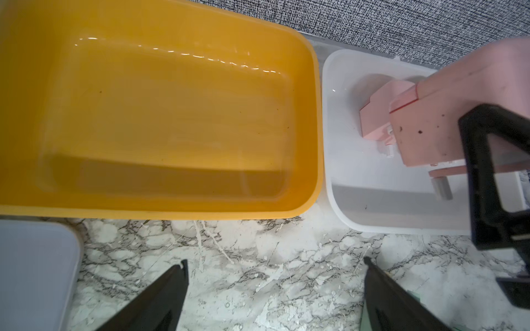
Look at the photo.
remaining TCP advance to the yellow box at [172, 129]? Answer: 19.0 cm
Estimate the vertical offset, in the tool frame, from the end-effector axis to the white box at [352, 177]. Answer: down by 6.3 cm
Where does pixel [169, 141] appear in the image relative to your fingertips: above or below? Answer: above
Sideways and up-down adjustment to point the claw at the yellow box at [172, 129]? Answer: left by 13.7 cm, up by 1.8 cm
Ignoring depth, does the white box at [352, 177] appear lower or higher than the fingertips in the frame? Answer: higher
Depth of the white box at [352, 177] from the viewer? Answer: 30.7 cm
